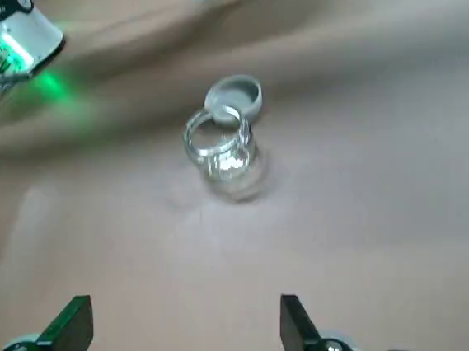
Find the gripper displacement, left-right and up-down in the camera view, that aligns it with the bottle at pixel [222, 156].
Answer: right 2.7 cm / up 6.2 cm
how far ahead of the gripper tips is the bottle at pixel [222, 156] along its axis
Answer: 23.8 cm
